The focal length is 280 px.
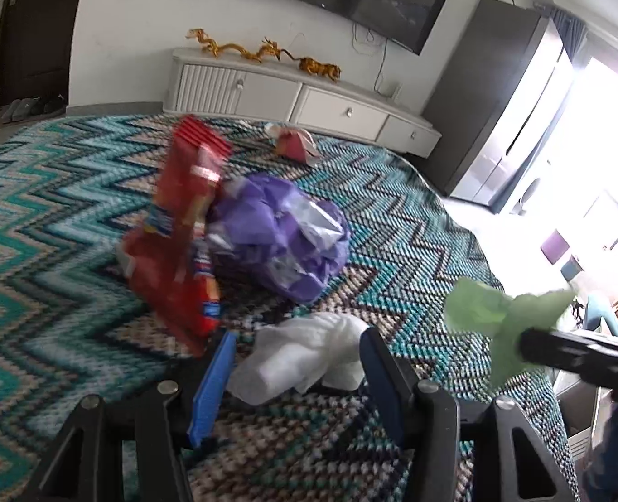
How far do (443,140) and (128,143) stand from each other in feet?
6.939

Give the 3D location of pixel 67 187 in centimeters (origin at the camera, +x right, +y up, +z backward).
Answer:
(-18.2, 5.0, -14.8)

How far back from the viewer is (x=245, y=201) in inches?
4.84

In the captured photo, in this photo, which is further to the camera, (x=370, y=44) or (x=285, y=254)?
(x=370, y=44)

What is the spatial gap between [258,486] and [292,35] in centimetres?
163.6

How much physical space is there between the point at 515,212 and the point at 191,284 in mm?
3775

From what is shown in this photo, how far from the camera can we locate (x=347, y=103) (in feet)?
4.464

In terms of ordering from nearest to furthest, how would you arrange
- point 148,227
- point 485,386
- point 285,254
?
point 148,227 → point 285,254 → point 485,386

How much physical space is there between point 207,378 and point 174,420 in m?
0.019

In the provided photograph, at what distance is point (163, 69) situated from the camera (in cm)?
102.5

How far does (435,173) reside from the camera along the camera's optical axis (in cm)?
190.8

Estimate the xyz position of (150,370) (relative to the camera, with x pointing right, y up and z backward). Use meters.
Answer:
(-0.072, -0.054, -0.103)

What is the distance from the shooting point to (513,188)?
82.42 inches

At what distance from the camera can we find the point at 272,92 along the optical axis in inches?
45.49

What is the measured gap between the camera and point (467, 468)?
11.4 cm

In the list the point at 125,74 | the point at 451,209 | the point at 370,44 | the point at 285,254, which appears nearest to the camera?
the point at 285,254

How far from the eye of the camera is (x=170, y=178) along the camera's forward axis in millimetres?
91

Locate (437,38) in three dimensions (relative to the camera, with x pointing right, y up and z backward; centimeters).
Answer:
(93.8, 152.8, -140.7)

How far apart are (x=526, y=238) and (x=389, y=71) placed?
231.3 centimetres

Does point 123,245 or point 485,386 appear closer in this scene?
point 123,245

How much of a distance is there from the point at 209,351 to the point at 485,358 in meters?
0.214

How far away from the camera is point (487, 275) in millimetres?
276
